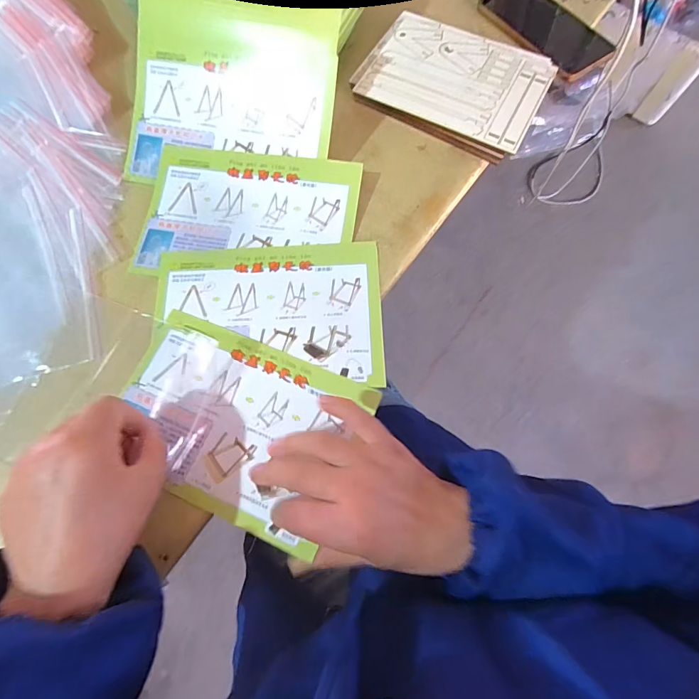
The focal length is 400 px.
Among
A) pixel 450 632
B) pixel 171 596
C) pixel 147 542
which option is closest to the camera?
pixel 450 632

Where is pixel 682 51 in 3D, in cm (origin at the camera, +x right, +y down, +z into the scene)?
(92.4, -82.7, 109.5)

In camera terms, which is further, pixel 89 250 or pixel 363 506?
pixel 89 250

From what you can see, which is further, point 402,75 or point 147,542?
point 402,75

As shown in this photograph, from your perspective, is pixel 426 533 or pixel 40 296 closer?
pixel 426 533

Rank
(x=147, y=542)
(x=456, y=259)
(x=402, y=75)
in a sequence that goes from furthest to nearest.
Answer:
(x=456, y=259)
(x=402, y=75)
(x=147, y=542)

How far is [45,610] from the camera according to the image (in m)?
0.23

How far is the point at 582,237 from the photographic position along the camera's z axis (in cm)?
118.2

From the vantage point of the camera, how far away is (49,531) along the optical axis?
240 mm

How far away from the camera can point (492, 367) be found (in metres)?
1.09

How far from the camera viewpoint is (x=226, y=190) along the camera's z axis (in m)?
0.41

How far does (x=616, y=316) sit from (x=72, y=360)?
1.21 meters

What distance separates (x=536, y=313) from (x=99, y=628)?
113.7 cm

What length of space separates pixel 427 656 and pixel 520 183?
133.5 centimetres

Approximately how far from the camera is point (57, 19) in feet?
1.44

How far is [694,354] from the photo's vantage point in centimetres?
105.6

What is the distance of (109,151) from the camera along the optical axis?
0.43 meters

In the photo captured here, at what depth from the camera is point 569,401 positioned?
3.438 ft

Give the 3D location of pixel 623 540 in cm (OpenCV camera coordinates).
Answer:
(18.9, 13.1, 27.8)

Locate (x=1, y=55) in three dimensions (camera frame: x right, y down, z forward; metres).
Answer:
(-0.380, -0.321, 0.439)

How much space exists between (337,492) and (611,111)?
135.6 cm

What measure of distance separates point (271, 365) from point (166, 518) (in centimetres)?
14.4

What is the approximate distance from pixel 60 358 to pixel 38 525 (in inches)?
6.92
